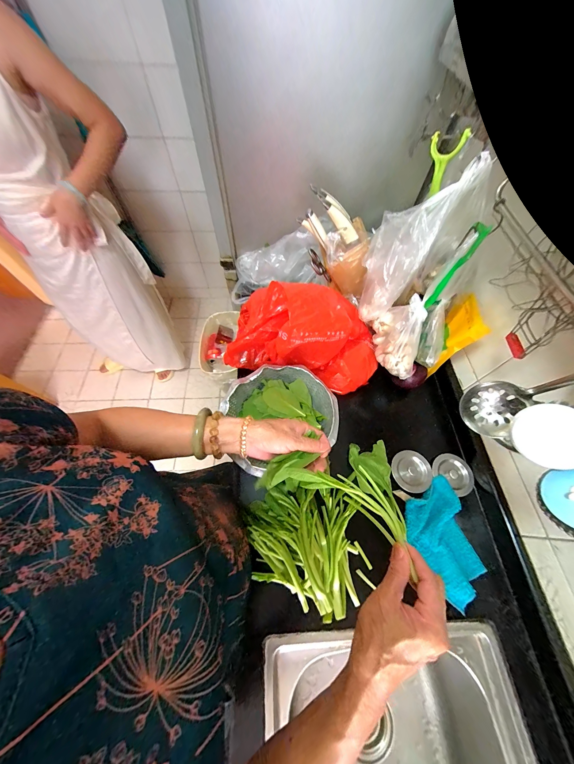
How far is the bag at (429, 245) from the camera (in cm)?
47.3
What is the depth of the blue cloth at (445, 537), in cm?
50.2
